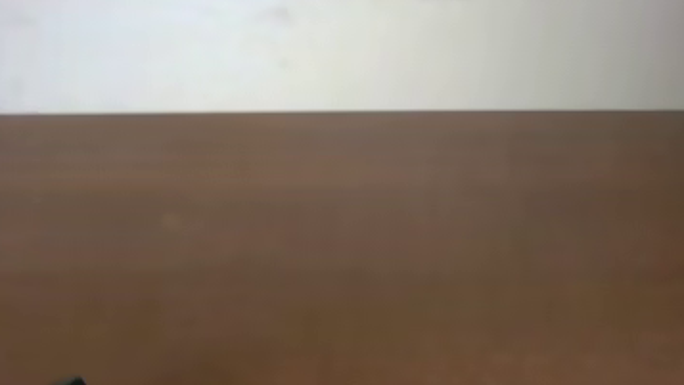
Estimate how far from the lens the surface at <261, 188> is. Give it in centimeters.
roughly 50 cm
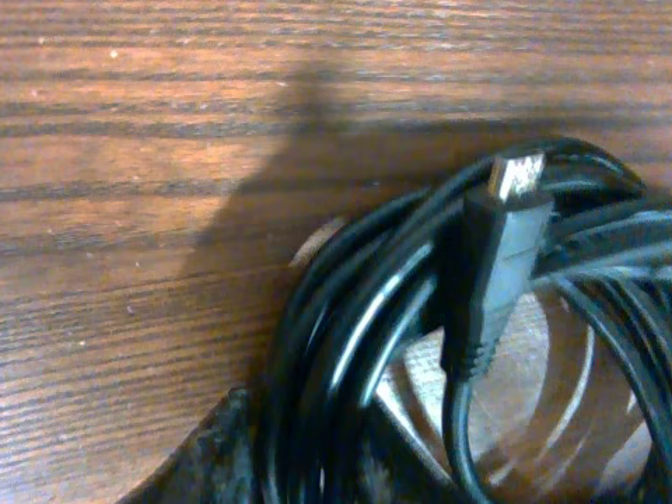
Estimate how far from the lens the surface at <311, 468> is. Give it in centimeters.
roughly 9 cm
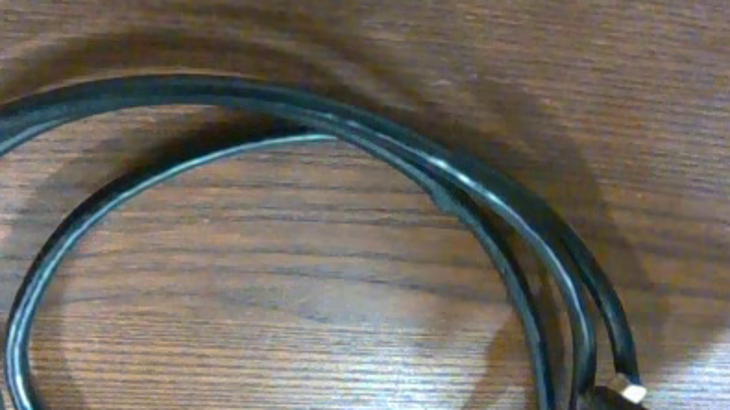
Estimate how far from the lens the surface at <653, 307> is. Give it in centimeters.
roughly 18 cm
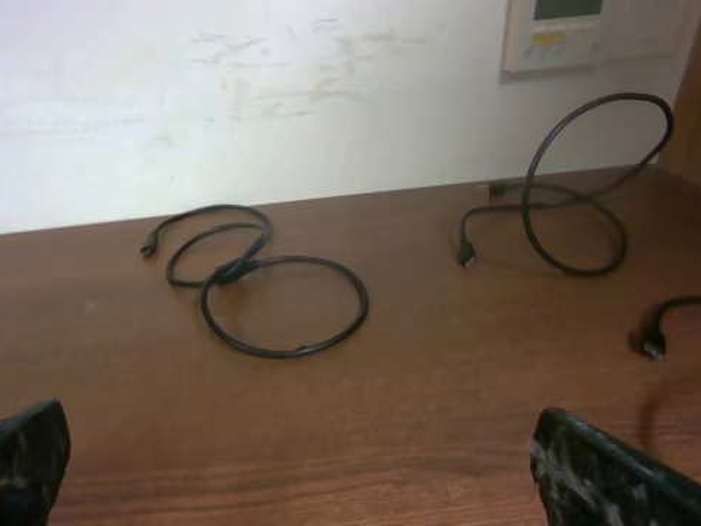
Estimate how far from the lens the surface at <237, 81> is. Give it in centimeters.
roughly 54 cm
